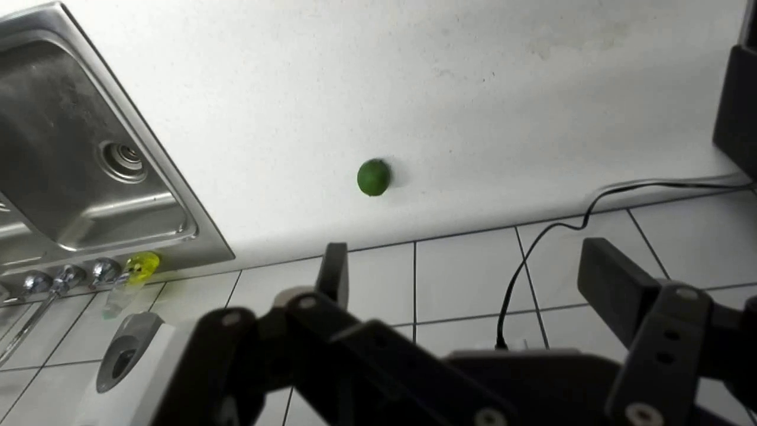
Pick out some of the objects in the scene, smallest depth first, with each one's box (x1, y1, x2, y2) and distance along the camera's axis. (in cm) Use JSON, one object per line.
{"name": "green lime", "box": [357, 159, 391, 196], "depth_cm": 74.6}
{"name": "yellow dish soap bottle", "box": [102, 251, 160, 320], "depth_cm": 94.4}
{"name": "metal faucet", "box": [89, 258, 122, 290], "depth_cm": 98.1}
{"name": "stainless steel sink", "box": [0, 3, 234, 292], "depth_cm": 99.4}
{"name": "metal faucet", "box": [0, 265, 86, 367], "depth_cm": 100.6}

